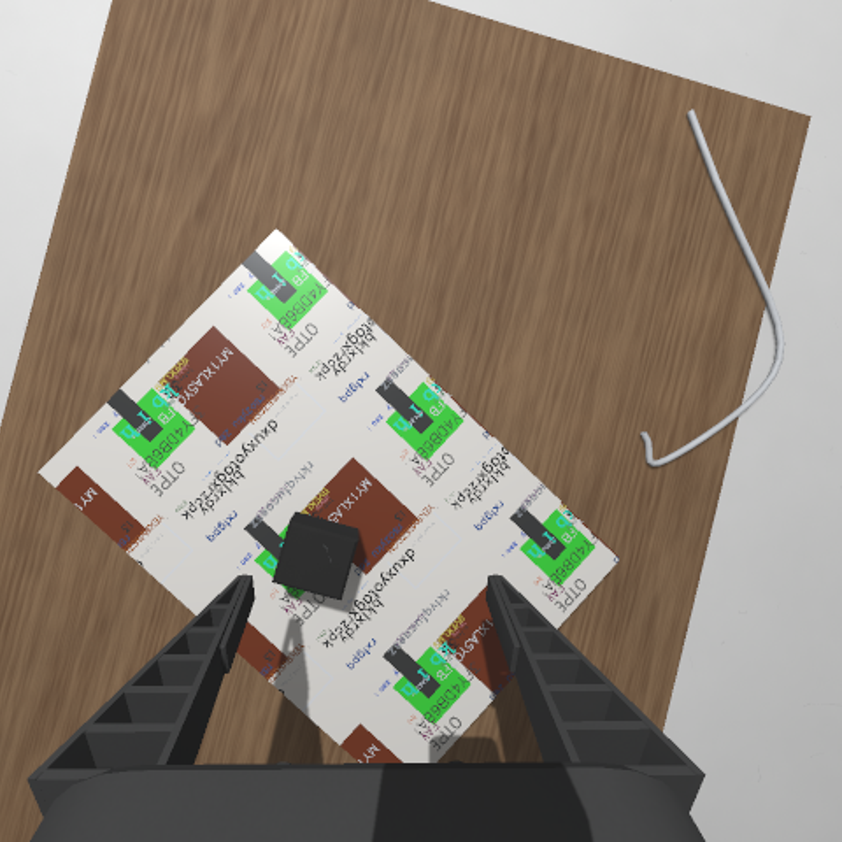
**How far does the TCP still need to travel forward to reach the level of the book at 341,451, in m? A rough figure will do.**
Looks like 0.07 m.

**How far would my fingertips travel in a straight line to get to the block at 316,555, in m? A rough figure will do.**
Something like 0.04 m.

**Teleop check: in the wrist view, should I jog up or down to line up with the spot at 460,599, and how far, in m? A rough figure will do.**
I'd say 0.05 m down.

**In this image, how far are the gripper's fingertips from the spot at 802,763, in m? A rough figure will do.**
Looks like 0.29 m.

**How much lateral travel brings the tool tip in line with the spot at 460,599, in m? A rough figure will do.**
0.05 m to the right or so.

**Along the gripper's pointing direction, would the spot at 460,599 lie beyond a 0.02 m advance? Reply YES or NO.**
YES

